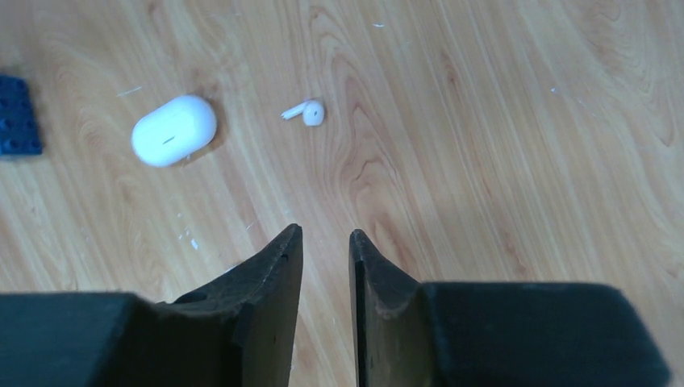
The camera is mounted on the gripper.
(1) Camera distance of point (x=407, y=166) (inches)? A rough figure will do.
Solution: about 10in
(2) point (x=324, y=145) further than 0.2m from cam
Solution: yes
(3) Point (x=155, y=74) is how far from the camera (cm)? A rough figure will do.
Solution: about 27cm
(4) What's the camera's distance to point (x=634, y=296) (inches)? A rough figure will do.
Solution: about 9in
